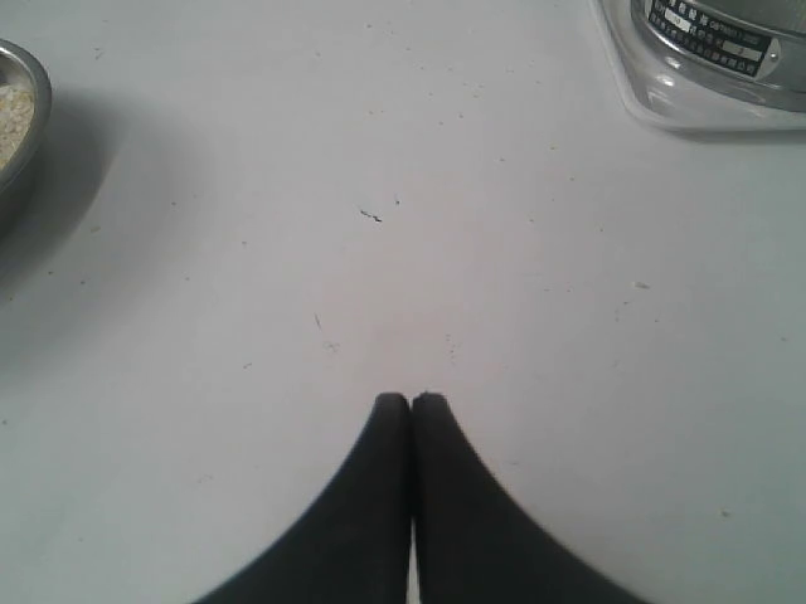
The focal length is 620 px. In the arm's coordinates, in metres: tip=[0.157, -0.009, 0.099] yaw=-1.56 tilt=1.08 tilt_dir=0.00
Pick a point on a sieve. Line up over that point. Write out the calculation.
Sieve: at (718, 19)
Where the gripper would land: (403, 592)
Offset right in the image ≈ 0.173 m
Offset up in the image ≈ 0.274 m
Image right, in the arm's axes = (cos(yaw), sin(yaw)) = (cos(-1.56), sin(-1.56)) = (0.011, -1.000)
Image up, in the arm's axes = (-sin(yaw), cos(yaw)) = (1.000, 0.011)
Move = offset right × image right + offset up × image up = 0.173 × (0.011, -1.000) + 0.274 × (1.000, 0.011) = (0.276, -0.170) m
New position = tip + move = (0.157, -0.009) + (0.276, -0.170) = (0.433, -0.179) m
Length of the move = √(0.276² + (-0.170)²) = 0.324 m
Lined up already (within 0.02 m)? 0.324 ≥ 0.02, so no
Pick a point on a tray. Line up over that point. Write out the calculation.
Tray: at (681, 111)
Where the gripper would land: (403, 592)
Offset right in the image ≈ 0.163 m
Offset up in the image ≈ 0.254 m
Image right, in the arm's axes = (cos(yaw), sin(yaw)) = (cos(-1.56), sin(-1.56)) = (0.011, -1.000)
Image up, in the arm's axes = (-sin(yaw), cos(yaw)) = (1.000, 0.011)
Move = offset right × image right + offset up × image up = 0.163 × (0.011, -1.000) + 0.254 × (1.000, 0.011) = (0.256, -0.160) m
New position = tip + move = (0.157, -0.009) + (0.256, -0.160) = (0.413, -0.169) m
Length of the move = √(0.256² + (-0.160)²) = 0.302 m
Lined up already (within 0.02 m)? 0.302 ≥ 0.02, so no
